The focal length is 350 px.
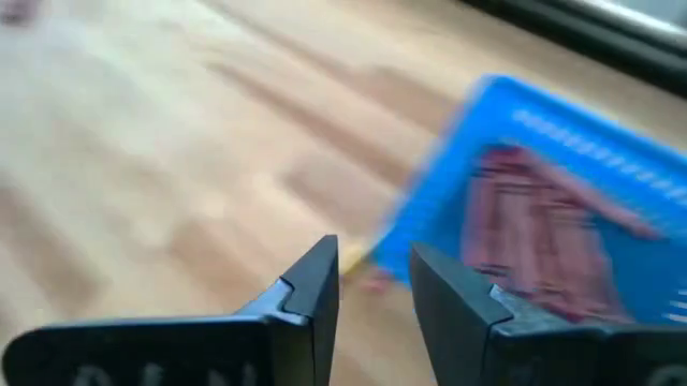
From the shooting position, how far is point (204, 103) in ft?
0.905

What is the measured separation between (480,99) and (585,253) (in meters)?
0.102

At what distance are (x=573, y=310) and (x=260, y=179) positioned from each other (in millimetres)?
208

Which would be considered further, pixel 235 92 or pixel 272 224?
pixel 235 92

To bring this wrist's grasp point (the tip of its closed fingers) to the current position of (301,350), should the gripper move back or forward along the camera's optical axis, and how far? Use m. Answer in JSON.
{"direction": "back", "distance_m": 0.058}

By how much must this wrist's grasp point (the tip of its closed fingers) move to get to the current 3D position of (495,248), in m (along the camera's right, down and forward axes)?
(0.072, 0.013, 0.088)

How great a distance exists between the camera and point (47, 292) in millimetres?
263

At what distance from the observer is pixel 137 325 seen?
0.036 meters

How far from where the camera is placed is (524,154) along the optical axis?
0.201 meters

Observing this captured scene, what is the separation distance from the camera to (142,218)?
0.262 meters

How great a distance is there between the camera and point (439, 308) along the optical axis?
81mm

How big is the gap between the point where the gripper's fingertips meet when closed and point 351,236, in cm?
11.9

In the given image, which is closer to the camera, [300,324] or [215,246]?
[300,324]

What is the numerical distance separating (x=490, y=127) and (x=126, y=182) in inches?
10.57

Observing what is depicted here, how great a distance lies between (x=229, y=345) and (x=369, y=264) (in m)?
0.189

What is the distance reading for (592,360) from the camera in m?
0.039

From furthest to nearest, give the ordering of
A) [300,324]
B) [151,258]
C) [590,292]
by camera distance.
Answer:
[151,258] → [590,292] → [300,324]

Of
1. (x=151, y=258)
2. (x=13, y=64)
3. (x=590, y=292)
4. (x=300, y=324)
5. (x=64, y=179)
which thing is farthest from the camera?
(x=13, y=64)

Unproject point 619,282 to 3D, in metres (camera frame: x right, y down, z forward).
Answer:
(0.147, 0.049, 0.188)

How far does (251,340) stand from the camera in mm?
35

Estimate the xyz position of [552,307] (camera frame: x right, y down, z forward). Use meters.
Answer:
(0.108, 0.062, 0.185)

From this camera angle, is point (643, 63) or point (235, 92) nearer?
point (643, 63)

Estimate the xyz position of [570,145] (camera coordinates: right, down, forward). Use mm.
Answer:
(113, -24, 177)

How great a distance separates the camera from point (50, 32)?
1.086 feet

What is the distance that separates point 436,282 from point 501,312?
0.79 inches

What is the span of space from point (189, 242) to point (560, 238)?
9.44 inches

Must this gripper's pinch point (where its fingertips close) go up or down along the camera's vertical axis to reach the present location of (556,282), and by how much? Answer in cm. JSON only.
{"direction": "down", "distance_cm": 3.1}
